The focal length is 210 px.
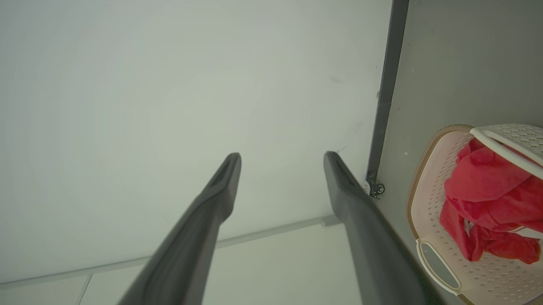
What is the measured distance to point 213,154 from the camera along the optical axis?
64.8cm

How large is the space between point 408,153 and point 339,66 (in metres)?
0.308

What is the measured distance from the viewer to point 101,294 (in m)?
0.716

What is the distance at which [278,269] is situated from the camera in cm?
75.9

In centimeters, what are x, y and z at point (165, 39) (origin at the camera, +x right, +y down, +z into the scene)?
(-23.0, -24.1, 44.6)

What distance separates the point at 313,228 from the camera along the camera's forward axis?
0.865m

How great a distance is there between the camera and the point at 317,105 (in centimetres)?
63.3

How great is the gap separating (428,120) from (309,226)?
0.591 meters

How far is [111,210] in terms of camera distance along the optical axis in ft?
2.197

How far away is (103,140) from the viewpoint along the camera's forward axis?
1.764ft

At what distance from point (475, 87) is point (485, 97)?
0.026 metres

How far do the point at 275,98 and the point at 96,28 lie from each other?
42.0 centimetres

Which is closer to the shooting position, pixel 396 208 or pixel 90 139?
pixel 90 139

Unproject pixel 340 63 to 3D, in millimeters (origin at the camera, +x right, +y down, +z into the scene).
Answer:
(191, -240, 575)

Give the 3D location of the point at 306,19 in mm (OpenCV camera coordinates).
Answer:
(82, -311, 490)

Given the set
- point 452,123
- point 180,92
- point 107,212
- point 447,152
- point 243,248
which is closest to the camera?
point 447,152

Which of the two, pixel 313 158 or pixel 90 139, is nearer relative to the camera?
pixel 90 139

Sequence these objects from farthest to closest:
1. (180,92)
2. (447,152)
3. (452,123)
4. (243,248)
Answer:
(243,248) > (180,92) > (452,123) > (447,152)

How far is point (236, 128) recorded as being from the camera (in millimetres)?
613

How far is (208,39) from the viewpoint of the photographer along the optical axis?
1.529ft

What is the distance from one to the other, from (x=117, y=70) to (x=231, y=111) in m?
0.274

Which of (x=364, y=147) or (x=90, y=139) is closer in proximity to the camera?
(x=90, y=139)

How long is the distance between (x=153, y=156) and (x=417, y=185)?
0.675 metres
